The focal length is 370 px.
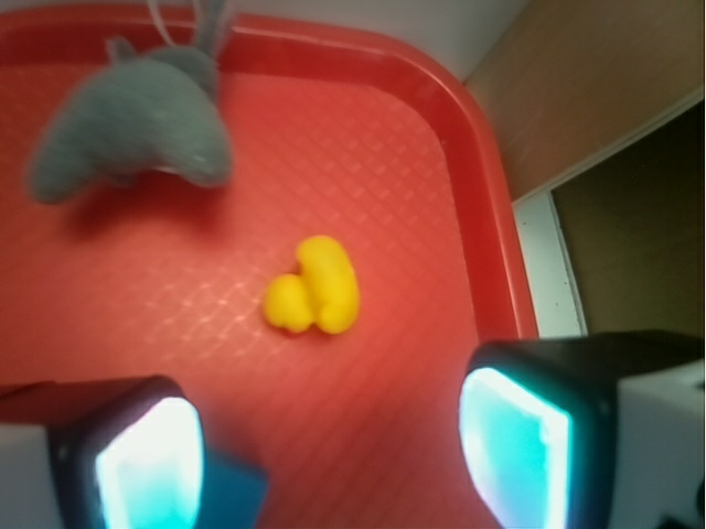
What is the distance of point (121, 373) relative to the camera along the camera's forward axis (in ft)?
0.364

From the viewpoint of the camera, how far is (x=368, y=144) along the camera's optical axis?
0.158m

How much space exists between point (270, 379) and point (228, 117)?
102mm

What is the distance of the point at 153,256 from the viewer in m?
0.123

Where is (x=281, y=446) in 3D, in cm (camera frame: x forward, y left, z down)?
(11.9, 1.8, 5.9)

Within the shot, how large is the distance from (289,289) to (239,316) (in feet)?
0.071

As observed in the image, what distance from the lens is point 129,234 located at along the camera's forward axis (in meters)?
0.122

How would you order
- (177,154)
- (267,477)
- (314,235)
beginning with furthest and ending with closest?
(314,235)
(267,477)
(177,154)

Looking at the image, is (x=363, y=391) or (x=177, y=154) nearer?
(x=177, y=154)

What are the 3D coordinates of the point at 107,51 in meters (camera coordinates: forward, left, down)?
(0.132, 0.089, -0.085)

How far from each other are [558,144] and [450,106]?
4.8 cm

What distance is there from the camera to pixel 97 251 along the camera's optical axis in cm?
11.8

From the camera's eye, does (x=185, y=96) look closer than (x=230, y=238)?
Yes

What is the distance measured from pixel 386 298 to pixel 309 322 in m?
0.037

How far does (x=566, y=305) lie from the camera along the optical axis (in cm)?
17.2

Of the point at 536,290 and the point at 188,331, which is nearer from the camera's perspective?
the point at 188,331

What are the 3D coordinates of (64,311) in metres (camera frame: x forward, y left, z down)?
(0.110, 0.086, 0.013)

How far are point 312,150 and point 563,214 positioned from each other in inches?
5.22

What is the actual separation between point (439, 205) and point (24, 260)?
15.7 cm

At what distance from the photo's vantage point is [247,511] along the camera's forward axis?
0.100 meters

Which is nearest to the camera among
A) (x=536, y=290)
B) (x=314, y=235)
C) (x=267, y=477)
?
(x=267, y=477)

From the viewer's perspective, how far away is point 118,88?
90 mm

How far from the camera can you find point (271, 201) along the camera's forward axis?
140 mm
